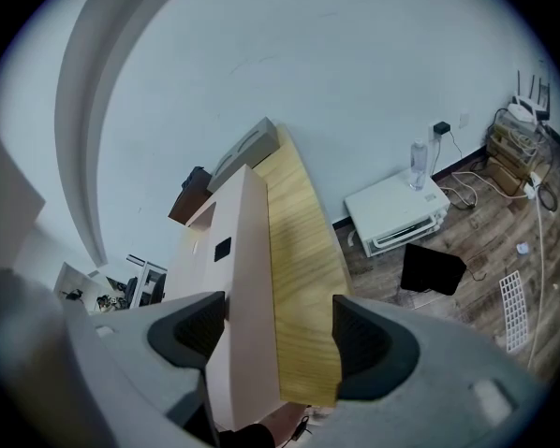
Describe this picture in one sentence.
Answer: A fisheye view past two dark-tipped gripper fingers shows a long pale pink box on a wooden tabletop beside a white wall, with a white boxy object, a clear bottle and cables near the wood-look floor on the right.
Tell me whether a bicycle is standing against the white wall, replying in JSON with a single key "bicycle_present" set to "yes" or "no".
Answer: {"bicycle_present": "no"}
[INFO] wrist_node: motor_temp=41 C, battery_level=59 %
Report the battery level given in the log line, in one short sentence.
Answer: The battery level is 59 %.
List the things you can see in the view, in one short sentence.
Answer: I can see gripper fingers, a pale pink box, a wooden tabletop, a grey box, a white boxy object, a clear bottle, a router with antennas and some cables.
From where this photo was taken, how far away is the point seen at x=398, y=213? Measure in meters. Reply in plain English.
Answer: The depth is 0.496m.
